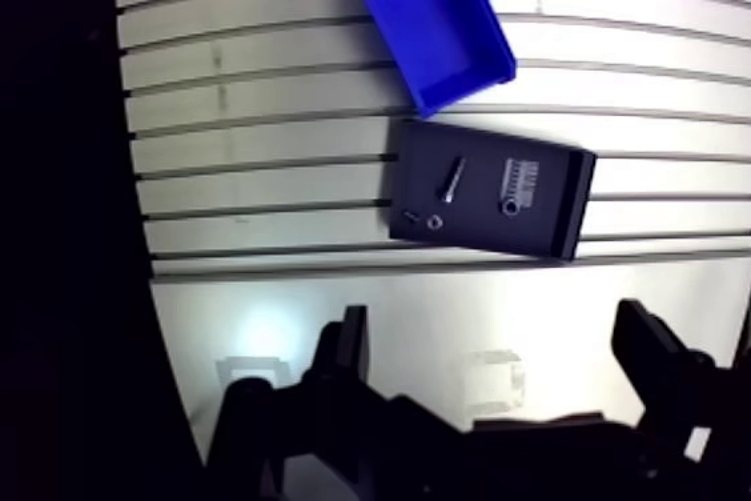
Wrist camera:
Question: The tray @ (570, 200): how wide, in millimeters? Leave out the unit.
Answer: 131

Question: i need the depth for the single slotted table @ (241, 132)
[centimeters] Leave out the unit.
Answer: 52.6

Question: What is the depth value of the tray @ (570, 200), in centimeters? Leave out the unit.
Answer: 53.7

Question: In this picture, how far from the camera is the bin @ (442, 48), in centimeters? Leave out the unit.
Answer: 49.8

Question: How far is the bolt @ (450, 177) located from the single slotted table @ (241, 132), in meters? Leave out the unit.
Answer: 0.232

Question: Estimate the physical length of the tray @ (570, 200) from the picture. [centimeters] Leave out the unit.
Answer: 21.1

